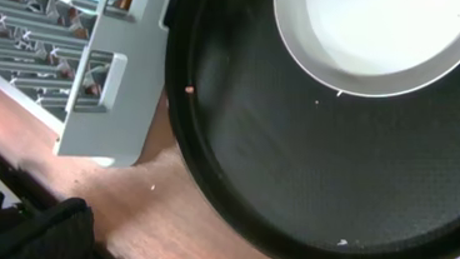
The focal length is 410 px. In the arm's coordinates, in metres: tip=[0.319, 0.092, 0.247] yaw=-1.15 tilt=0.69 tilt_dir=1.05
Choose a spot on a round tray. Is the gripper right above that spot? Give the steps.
Round tray: at (344, 243)
Where the gripper would land: (426, 150)
Error right in the picture ≈ -0.070 m
Error up in the picture ≈ -0.083 m
Picture right, in the arm's axes = (cos(yaw), sin(yaw)) = (cos(-1.15), sin(-1.15)) = (0.408, -0.913)
Picture up, in the arm's axes = (-sin(yaw), cos(yaw)) = (0.913, 0.408)
Move = error right × picture right + error up × picture up = -0.070 × (0.408, -0.913) + (-0.083) × (0.913, 0.408) = (-0.104, 0.030) m
New position = tip + move = (0.319, 0.092) + (-0.104, 0.030) = (0.215, 0.122) m
Distance to move = √((-0.104)² + 0.030²) = 0.108 m
Lined up (within 0.02 m)? 0.108 ≥ 0.02, so no
